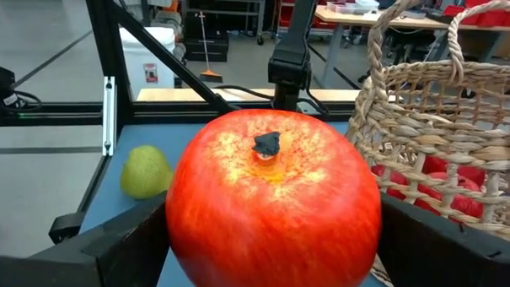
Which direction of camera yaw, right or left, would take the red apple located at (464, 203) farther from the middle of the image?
left

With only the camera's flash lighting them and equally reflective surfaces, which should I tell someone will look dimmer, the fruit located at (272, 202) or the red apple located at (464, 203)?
the red apple

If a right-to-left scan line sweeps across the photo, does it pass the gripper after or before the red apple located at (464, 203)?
after

